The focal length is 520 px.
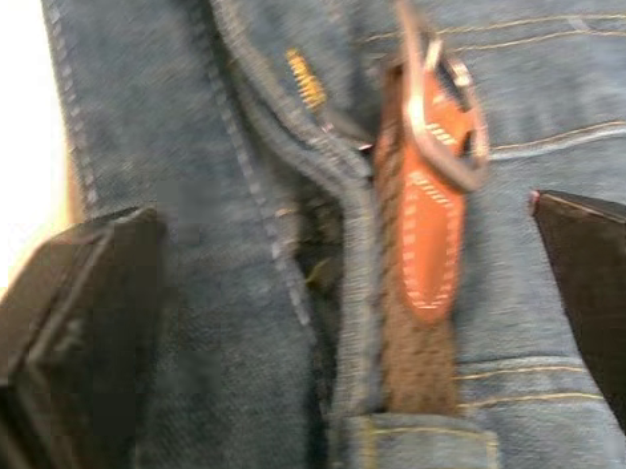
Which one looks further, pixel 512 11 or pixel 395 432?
pixel 512 11

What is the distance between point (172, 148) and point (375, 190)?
1.89 inches

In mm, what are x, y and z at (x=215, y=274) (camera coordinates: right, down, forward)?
(-20, 8, 110)

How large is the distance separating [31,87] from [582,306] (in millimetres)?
137

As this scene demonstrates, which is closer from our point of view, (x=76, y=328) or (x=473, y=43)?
(x=76, y=328)

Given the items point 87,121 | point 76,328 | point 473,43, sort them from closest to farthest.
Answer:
1. point 76,328
2. point 87,121
3. point 473,43

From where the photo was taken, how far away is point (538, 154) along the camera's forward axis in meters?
0.15

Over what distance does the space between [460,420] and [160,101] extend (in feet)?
0.32

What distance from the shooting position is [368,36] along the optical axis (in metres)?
0.15

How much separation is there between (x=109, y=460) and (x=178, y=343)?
0.03 metres

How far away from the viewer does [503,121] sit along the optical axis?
155 mm

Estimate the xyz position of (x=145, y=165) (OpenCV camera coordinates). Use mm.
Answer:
(-38, -16, 119)

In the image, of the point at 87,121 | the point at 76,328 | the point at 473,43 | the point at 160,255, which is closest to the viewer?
the point at 76,328

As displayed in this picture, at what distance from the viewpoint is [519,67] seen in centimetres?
16.4

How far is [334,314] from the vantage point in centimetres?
11.3

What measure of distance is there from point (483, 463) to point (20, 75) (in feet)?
0.46

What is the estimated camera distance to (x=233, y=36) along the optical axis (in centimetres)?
12.6

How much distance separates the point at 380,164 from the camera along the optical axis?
11.8 centimetres

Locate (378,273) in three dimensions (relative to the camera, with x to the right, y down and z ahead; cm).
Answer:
(1.3, 0.8, 10.9)

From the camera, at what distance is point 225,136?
12.5 centimetres

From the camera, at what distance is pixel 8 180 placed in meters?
0.12

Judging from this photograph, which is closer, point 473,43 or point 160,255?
point 160,255

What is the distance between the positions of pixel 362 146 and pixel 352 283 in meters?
0.04
